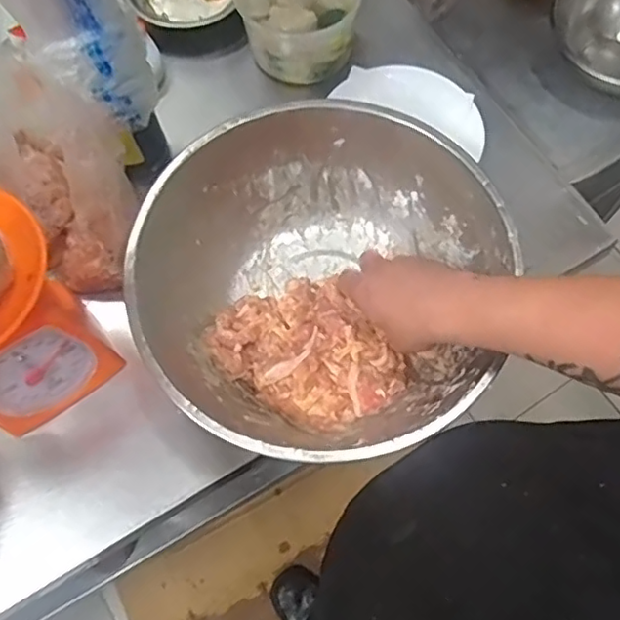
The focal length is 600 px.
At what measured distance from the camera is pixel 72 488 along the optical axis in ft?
1.905

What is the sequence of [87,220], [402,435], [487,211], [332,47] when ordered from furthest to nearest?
[332,47]
[87,220]
[487,211]
[402,435]

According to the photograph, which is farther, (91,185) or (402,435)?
(91,185)

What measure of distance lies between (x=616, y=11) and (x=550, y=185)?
0.325 metres

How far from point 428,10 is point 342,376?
539 mm

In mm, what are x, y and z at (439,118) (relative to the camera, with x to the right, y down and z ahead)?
(153, -224, 702)

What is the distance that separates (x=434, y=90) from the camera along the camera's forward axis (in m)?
0.706

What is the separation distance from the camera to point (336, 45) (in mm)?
694

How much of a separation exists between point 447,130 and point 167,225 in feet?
1.139

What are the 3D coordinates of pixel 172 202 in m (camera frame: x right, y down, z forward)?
(-0.125, -0.098, 0.557)

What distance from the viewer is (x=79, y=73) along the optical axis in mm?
534

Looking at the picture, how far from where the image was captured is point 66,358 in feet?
1.861

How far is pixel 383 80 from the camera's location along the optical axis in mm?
716

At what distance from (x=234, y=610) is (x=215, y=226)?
0.994 meters

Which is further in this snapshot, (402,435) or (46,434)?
(46,434)

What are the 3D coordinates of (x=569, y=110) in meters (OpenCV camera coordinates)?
(0.347, -0.266, 0.792)

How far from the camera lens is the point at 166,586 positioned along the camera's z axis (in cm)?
127.7

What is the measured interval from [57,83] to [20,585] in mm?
436

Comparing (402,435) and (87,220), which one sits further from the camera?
(87,220)

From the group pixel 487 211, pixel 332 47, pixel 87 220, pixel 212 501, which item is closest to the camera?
pixel 487 211

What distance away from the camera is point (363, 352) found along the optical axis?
0.574 meters

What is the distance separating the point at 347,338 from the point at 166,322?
166 mm

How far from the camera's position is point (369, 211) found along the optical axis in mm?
640
